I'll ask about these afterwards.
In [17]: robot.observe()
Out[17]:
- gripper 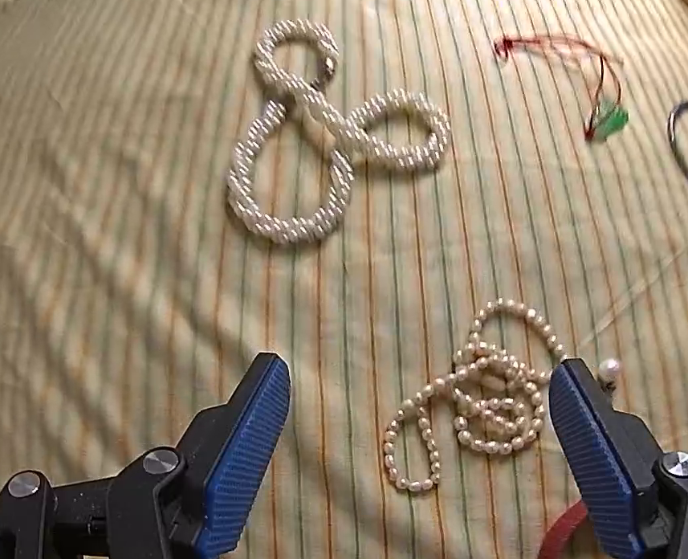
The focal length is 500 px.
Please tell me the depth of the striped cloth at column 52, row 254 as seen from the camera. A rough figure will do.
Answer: 7 inches.
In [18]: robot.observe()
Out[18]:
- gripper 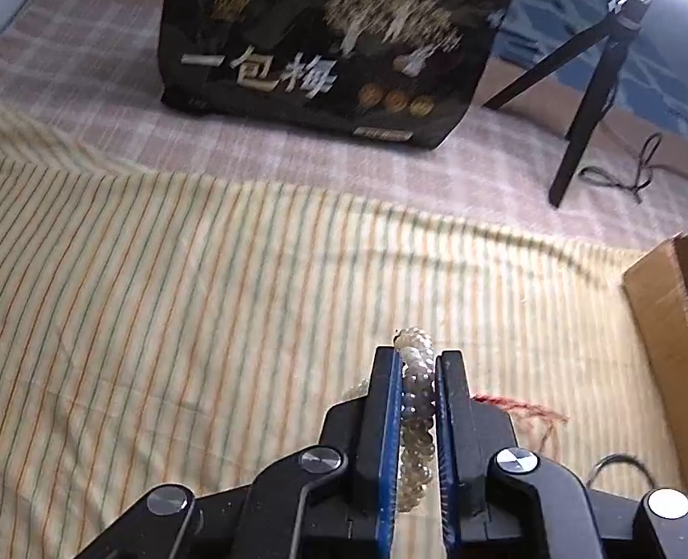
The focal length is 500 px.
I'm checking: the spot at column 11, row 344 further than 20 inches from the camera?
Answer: No.
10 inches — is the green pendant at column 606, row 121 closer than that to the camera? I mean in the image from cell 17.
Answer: Yes.
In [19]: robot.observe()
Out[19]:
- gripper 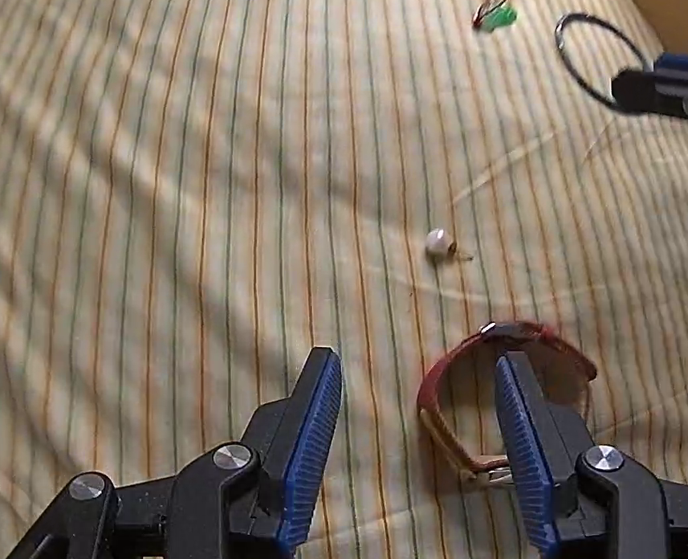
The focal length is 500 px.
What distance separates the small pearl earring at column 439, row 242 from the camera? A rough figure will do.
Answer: 7 inches.
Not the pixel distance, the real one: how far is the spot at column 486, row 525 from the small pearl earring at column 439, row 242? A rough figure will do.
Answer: 4 inches.
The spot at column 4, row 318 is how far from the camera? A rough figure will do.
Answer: 6 inches.
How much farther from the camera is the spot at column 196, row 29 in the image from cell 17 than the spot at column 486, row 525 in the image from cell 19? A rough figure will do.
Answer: 3 inches.
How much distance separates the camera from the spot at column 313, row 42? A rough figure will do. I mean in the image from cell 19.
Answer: 8 inches.
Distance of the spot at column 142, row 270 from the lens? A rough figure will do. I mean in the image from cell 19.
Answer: 6 inches.
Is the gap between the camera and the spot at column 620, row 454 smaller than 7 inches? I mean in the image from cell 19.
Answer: Yes.
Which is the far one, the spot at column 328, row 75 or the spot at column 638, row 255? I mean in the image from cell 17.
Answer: The spot at column 328, row 75.
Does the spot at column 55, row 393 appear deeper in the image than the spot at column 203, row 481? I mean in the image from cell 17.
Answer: Yes.
